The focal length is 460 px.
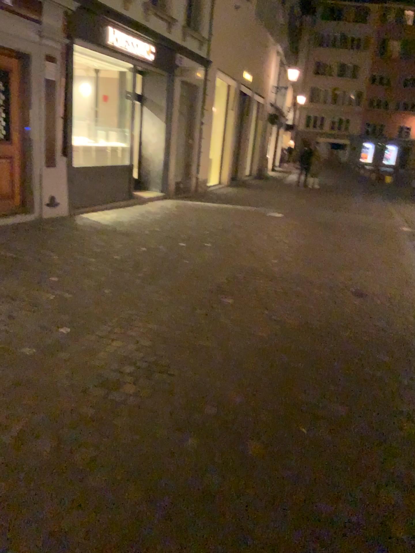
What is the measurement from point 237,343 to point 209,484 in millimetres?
1541

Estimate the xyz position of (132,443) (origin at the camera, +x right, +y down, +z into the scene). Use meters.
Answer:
(-0.35, 0.81, 2.17)

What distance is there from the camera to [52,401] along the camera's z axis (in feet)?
8.09

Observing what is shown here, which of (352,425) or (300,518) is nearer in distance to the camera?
(300,518)

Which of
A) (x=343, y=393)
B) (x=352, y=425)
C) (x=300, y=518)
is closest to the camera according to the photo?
(x=300, y=518)

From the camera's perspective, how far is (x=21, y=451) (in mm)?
2047

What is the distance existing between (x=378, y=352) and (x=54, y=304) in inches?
103

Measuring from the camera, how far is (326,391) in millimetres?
2838

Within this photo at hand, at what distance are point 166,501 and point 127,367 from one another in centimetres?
118

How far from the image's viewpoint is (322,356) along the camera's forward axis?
10.9 ft

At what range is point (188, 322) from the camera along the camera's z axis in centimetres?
378

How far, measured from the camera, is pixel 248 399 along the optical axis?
265cm

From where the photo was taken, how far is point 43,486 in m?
1.86

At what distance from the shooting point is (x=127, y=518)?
1.73 m

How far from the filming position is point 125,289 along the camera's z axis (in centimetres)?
442

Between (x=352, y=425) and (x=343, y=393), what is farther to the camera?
(x=343, y=393)

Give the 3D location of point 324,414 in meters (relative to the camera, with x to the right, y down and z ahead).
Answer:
(0.66, 0.81, 2.58)

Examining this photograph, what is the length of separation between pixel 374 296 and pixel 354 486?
3.26 metres

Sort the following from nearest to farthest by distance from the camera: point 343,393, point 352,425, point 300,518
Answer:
point 300,518, point 352,425, point 343,393

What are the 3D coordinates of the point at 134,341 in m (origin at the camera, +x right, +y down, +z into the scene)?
(-0.52, 0.51, 3.32)

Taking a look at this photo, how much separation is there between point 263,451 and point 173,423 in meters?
0.48

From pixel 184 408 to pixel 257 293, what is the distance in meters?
2.32
